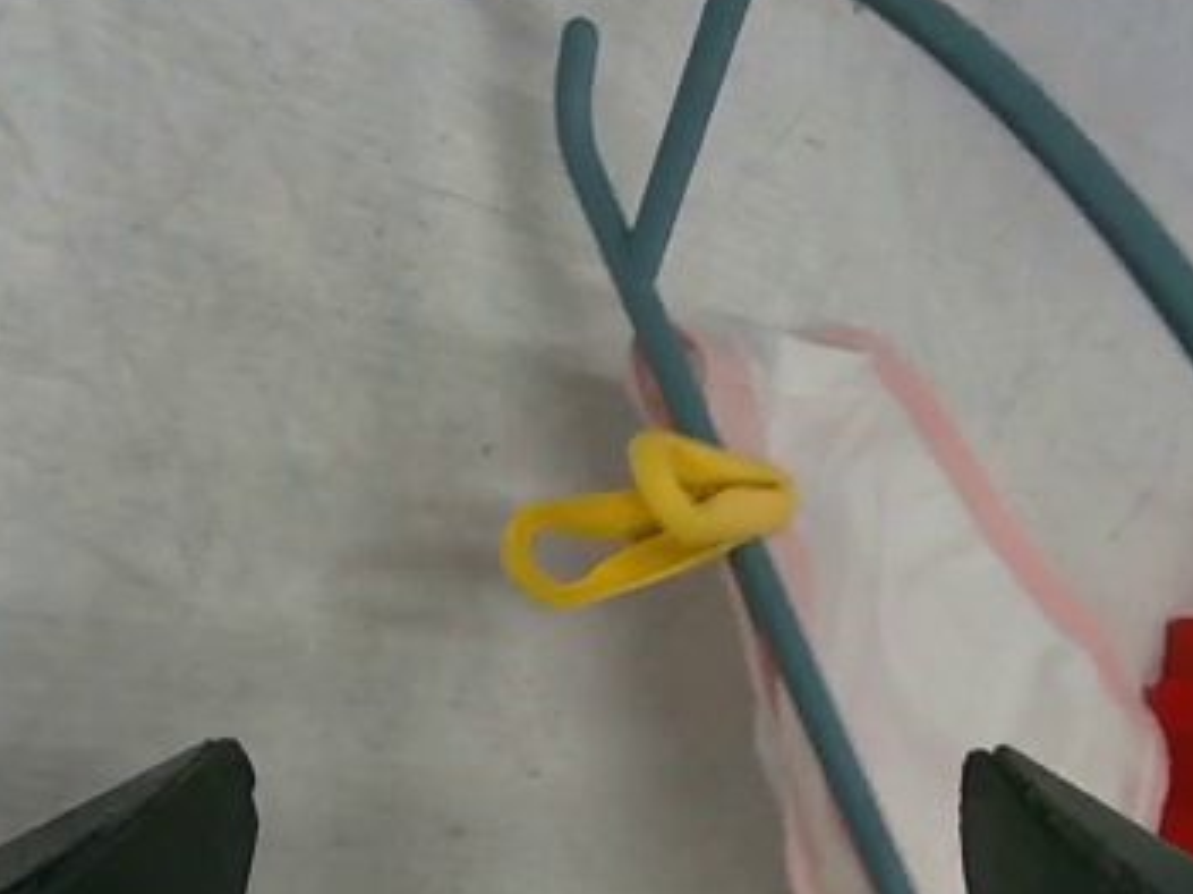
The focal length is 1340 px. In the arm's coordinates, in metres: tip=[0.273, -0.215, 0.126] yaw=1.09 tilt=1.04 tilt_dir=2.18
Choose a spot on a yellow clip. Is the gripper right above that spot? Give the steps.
Yellow clip: pixel (698, 501)
Spot straight below the gripper: (254, 702)
Gap right in the picture: about 0.041 m
Gap up in the picture: about 0.034 m
Picture right, in the arm's axes = (cos(yaw), sin(yaw)) = (cos(1.09), sin(1.09)) = (0.462, 0.887)
Picture up, in the arm's axes = (-sin(yaw), cos(yaw)) = (-0.887, 0.462)
Move = gap right * picture right + gap up * picture up = 0.041 * (0.462, 0.887) + 0.034 * (-0.887, 0.462) = (-0.011, 0.052) m
Goal = tip + move = (0.273, -0.215) + (-0.011, 0.052) = (0.262, -0.163) m
Length of the move = sqrt((-0.011)^2 + 0.052^2) = 0.053 m
Lined up (within 0.02 m)? 0.053 >= 0.02, so no
